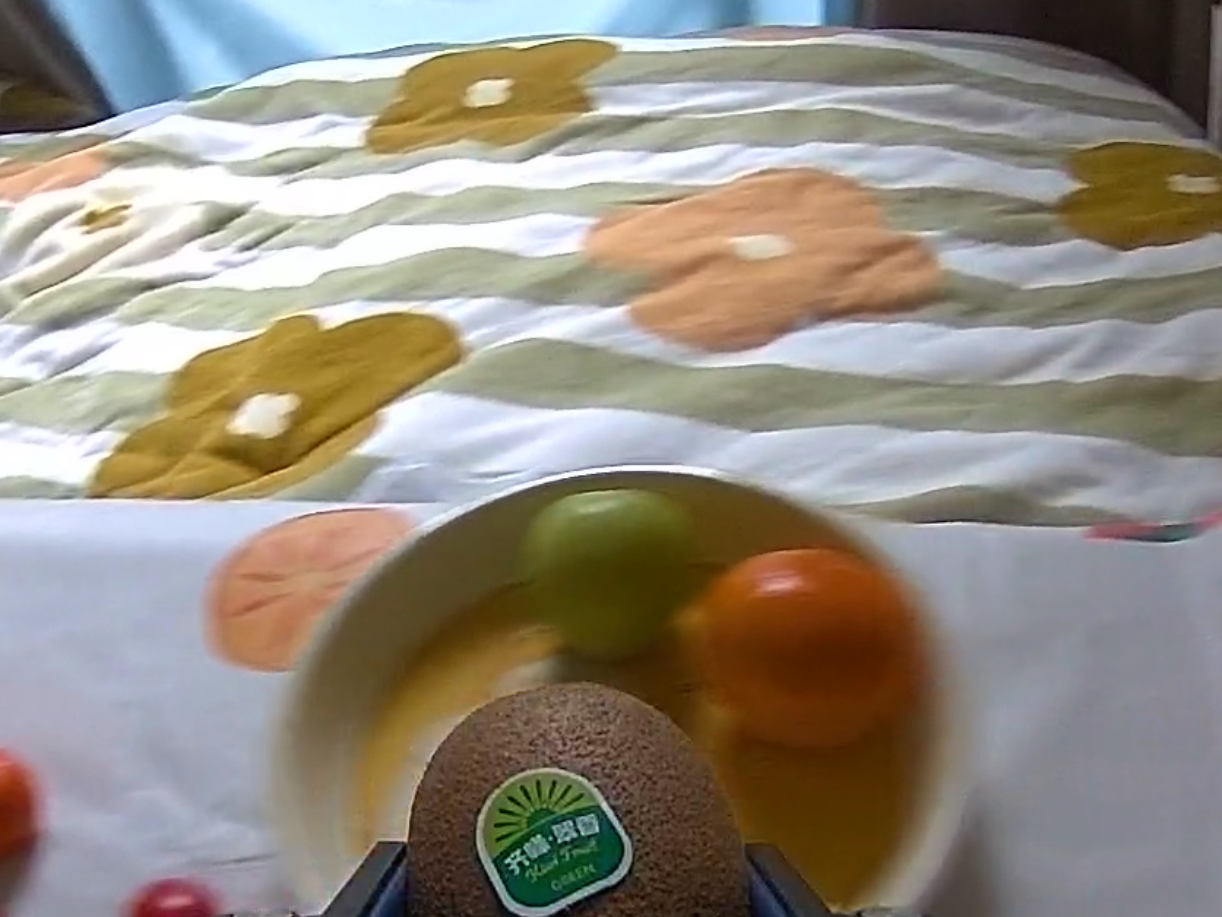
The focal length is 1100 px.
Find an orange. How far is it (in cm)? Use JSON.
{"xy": [809, 622], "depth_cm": 29.1}
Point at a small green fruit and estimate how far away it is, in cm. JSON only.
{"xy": [607, 571], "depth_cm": 32.5}
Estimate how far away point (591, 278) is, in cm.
84.6
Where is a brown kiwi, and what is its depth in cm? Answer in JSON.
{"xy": [579, 898], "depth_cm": 11.8}
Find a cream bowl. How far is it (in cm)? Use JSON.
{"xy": [319, 733], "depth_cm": 32.3}
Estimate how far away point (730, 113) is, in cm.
101.7
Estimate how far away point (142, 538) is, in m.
0.438
